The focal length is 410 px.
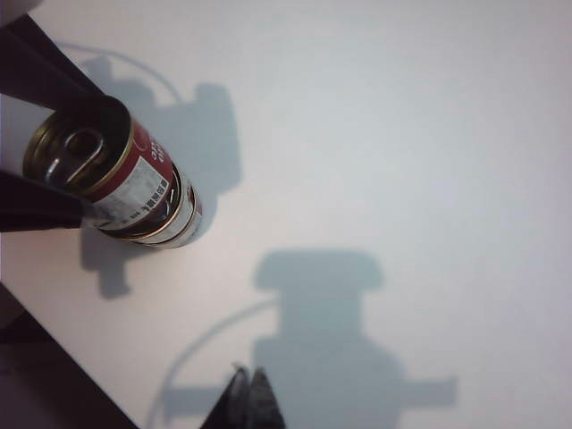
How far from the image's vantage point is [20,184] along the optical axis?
0.146 metres

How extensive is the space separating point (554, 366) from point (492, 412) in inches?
2.29

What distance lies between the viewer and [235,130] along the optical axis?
0.309 meters

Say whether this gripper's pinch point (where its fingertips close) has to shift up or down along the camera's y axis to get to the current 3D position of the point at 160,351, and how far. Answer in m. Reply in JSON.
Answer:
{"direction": "down", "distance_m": 0.057}

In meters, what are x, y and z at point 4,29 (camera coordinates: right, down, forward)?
(-0.109, -0.069, 0.153)

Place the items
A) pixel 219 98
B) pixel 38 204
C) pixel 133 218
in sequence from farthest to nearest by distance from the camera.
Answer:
1. pixel 219 98
2. pixel 133 218
3. pixel 38 204

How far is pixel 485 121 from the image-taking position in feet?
1.070

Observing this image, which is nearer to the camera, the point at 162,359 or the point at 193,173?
the point at 162,359

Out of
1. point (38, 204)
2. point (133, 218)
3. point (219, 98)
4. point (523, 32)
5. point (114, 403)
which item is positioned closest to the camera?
point (38, 204)

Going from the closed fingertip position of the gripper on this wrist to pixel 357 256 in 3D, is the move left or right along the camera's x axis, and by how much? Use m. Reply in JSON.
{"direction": "right", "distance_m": 0.058}

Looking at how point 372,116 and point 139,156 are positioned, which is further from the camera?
point 372,116

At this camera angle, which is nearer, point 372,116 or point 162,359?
point 162,359

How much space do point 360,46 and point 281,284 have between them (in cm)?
20.0

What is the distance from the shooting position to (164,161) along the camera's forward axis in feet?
0.712

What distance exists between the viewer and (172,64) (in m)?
0.314

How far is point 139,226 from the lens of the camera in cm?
22.0

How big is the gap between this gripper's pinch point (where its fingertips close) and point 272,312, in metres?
0.195

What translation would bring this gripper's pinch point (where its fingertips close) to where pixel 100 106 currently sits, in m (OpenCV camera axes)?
(-0.076, -0.084, 0.085)

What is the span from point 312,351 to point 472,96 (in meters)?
0.236

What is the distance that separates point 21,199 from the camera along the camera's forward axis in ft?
0.473

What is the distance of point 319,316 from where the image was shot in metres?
0.290

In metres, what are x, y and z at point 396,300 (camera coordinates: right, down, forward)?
(0.077, 0.064, 0.296)

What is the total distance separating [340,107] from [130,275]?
199 millimetres

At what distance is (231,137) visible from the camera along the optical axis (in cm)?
30.8

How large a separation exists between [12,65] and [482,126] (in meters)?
0.310

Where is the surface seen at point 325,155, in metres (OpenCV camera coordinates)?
(0.027, -0.045, 0.311)

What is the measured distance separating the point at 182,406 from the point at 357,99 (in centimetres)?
25.6
